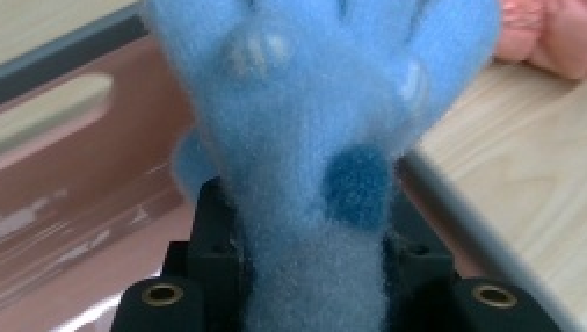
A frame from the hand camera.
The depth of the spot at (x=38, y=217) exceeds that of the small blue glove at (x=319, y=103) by 4.0 in.
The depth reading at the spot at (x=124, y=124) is 7.2 in.
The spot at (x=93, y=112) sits 6.8 in from the camera.
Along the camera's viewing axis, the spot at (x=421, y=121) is 3.9 in out.
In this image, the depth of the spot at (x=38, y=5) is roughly 10.3 in.
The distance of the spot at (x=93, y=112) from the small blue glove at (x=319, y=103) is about 4.5 in.
